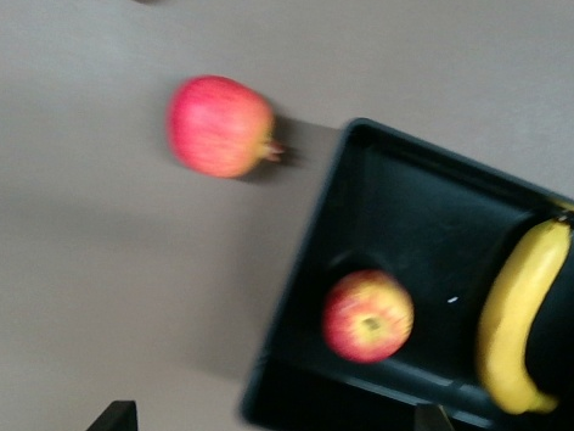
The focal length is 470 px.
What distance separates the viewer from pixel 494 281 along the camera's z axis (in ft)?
1.390

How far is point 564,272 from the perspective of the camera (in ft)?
1.365

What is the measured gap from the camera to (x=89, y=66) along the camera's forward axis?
0.405 meters

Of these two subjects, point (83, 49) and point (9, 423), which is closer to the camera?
point (83, 49)

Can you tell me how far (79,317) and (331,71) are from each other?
32.3 cm

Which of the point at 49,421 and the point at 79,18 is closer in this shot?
the point at 79,18

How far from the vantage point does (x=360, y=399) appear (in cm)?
43.6

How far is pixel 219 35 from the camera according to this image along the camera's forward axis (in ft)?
1.299

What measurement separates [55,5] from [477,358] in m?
0.471

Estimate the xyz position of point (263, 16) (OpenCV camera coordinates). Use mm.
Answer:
(-19, -159, 392)

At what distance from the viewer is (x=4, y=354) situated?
1.514 feet

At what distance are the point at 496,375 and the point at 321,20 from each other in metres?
0.337

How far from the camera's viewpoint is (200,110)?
34.0 cm

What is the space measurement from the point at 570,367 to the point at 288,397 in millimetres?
273

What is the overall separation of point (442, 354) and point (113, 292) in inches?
12.52

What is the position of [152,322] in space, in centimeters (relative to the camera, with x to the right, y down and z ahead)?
(-12.8, 10.2, 44.8)

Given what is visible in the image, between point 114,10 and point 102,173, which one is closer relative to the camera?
point 114,10

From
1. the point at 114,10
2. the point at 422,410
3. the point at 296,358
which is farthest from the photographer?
the point at 296,358

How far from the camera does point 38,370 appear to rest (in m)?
0.464

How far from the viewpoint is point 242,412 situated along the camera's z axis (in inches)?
13.81

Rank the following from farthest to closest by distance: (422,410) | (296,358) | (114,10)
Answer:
(296,358) > (114,10) > (422,410)

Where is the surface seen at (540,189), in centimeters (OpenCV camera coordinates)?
(16.9, -1.7, 30.8)

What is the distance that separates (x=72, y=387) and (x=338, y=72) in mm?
394
